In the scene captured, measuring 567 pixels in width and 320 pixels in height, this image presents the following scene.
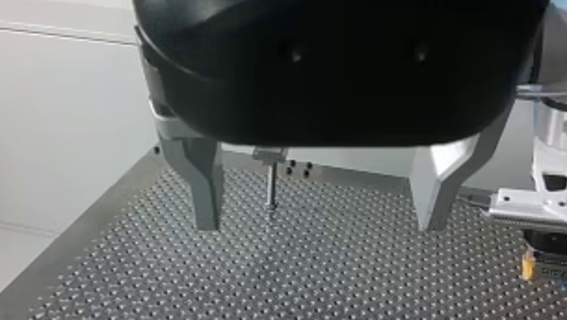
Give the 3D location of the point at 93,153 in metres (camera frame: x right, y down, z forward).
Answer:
(-0.578, -0.019, 1.723)

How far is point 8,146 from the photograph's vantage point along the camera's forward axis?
1803 millimetres

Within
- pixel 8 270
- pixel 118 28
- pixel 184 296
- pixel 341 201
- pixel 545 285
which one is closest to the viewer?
pixel 184 296

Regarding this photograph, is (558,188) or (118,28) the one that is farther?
(118,28)

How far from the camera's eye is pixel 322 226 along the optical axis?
813mm

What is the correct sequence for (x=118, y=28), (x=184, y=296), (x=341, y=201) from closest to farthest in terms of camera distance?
(x=184, y=296) < (x=341, y=201) < (x=118, y=28)

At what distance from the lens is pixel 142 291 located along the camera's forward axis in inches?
26.32

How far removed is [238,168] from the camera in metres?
0.957

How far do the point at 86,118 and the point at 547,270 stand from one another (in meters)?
1.415

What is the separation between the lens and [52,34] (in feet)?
5.137

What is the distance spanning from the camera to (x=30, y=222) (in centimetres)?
193.5

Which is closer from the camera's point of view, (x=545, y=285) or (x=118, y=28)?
(x=545, y=285)

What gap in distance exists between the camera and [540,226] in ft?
1.656

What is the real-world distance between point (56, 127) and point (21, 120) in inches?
4.73

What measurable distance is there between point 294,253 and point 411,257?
0.158m

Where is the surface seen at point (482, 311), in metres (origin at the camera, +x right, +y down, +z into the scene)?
(0.237, 0.181, 0.669)

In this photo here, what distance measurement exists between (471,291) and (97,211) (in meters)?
0.526

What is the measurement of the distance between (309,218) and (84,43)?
1005mm

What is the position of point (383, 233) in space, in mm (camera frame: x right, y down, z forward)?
(144, 105, 805)

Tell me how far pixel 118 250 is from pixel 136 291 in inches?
3.48

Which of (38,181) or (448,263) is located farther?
(38,181)

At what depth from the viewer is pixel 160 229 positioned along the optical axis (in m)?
0.785

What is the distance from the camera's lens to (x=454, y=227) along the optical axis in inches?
32.59
